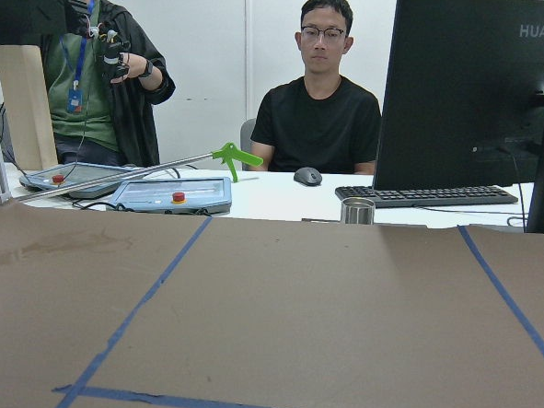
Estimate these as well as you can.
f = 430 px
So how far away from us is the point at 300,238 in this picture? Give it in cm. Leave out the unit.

63.6

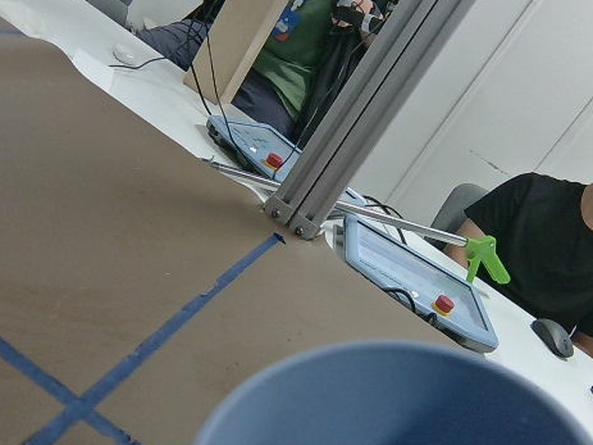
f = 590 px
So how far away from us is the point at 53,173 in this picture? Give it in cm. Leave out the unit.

49.3

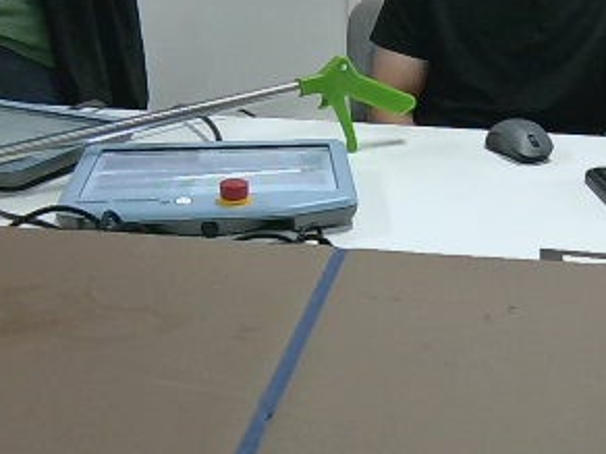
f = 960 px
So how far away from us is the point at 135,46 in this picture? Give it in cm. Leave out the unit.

182.9

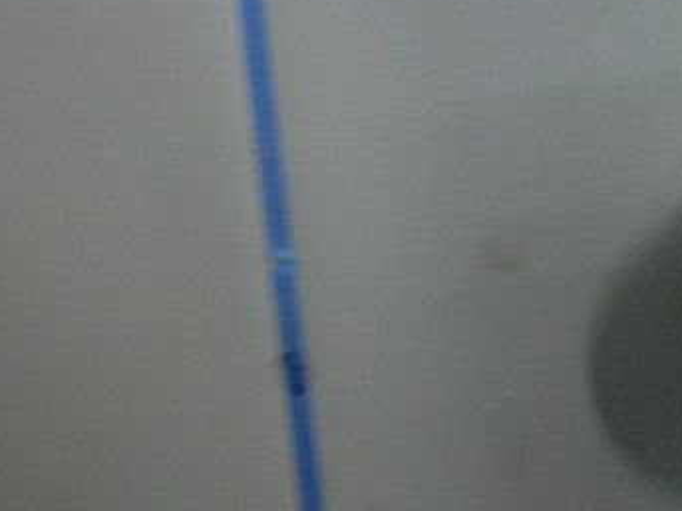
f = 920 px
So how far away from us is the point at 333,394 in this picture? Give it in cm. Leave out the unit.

36.7

